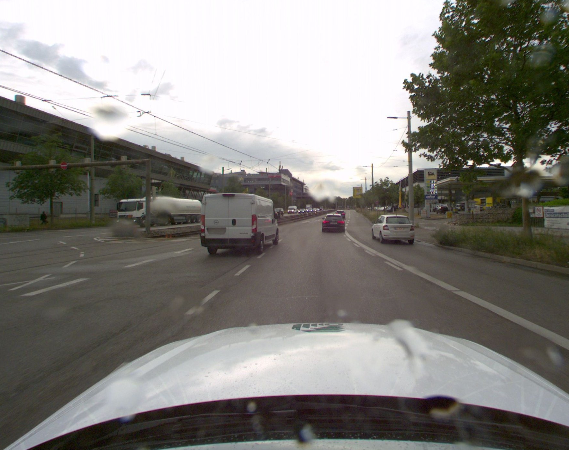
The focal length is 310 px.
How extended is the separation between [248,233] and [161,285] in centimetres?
385

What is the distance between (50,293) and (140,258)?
5.12m

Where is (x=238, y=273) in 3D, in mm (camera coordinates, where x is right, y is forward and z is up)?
(-1125, 8350, -1213)

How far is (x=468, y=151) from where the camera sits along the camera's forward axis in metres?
11.8

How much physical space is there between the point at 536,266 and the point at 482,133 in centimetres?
454

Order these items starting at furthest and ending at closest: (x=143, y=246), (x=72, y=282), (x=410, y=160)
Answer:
(x=410, y=160) → (x=143, y=246) → (x=72, y=282)

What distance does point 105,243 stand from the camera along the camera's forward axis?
19.2 metres

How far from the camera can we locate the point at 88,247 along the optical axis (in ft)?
56.0

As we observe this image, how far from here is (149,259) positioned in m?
11.7

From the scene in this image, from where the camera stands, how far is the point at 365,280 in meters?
7.21

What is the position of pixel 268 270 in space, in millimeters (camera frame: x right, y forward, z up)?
(-398, 8664, -1201)

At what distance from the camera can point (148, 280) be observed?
7771mm

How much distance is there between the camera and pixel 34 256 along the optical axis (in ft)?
46.7

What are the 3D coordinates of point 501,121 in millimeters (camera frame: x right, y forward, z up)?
(6790, 8972, 3170)

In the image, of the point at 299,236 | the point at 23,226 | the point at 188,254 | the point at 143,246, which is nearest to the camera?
the point at 188,254

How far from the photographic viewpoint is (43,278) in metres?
8.61

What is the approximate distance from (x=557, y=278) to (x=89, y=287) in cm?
1062

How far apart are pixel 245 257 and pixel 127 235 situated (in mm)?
13208

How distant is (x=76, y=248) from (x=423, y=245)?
1704cm

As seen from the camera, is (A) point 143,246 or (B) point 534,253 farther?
(A) point 143,246

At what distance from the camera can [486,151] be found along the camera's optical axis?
11743 mm

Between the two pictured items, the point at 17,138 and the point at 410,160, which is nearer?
the point at 410,160
